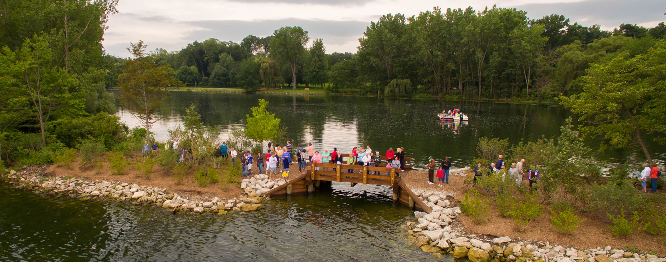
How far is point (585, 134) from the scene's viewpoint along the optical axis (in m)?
18.6

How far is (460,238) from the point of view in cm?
1235

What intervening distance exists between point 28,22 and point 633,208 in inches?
1412

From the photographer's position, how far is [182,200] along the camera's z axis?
1631 cm

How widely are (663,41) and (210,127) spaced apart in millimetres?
24285

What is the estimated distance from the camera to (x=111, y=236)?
13445mm

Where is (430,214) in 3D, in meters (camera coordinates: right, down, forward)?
(3.95, 3.36, 14.26)

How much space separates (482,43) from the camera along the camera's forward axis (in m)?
71.1

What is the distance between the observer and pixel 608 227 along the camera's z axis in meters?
11.8

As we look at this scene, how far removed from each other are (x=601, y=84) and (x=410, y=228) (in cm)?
1282

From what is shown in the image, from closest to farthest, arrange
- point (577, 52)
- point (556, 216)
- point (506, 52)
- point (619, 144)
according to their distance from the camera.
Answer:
point (556, 216)
point (619, 144)
point (577, 52)
point (506, 52)

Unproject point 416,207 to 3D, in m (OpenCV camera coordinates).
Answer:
(3.82, 3.50, 16.12)

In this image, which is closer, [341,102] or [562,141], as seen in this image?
[562,141]

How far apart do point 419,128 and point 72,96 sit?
3155cm

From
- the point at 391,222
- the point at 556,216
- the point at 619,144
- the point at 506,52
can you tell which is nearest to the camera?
the point at 556,216

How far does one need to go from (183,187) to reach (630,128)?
887 inches

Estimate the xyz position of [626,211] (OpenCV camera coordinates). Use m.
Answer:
(9.84, 2.69, 11.84)

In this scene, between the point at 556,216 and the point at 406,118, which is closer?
the point at 556,216

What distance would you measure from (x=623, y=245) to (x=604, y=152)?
20.8m

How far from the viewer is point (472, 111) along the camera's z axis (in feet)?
181

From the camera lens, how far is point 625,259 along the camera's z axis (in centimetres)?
1036

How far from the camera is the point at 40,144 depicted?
22125 millimetres

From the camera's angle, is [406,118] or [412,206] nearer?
[412,206]
